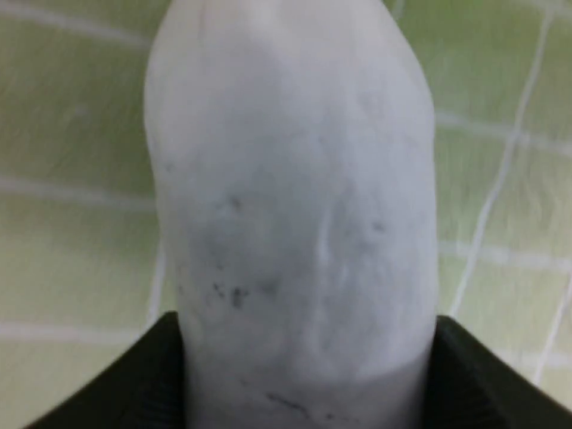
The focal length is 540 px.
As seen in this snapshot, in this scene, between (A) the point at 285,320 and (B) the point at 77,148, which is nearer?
(A) the point at 285,320

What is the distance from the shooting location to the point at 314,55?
7.9 cm

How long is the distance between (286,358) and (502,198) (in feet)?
0.37

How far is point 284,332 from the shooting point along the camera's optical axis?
0.08 meters

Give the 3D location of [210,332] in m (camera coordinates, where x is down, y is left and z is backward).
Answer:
(0.019, 0.012, -0.085)

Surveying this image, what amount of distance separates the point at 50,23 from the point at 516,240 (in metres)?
0.15

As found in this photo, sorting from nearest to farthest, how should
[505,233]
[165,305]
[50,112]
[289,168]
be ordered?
[289,168]
[50,112]
[165,305]
[505,233]

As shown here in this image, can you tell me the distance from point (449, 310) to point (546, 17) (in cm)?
9.2

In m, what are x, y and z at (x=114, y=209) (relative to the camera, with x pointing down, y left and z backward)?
(-0.001, 0.042, -0.132)

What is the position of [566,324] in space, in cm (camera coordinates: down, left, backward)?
(4.0, -10.2, -19.5)

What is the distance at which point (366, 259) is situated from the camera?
82 mm

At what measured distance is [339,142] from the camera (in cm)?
7.9

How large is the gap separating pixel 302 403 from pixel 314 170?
37 mm

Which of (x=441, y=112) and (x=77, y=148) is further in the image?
(x=441, y=112)

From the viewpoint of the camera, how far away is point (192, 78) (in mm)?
80

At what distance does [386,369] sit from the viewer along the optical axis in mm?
87

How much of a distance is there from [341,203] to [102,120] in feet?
0.23

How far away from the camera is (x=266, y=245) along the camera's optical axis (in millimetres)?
80

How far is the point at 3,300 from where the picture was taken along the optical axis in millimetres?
131

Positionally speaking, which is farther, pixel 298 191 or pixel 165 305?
pixel 165 305

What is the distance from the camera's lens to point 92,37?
119 millimetres

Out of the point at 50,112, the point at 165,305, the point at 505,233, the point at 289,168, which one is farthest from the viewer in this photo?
the point at 505,233
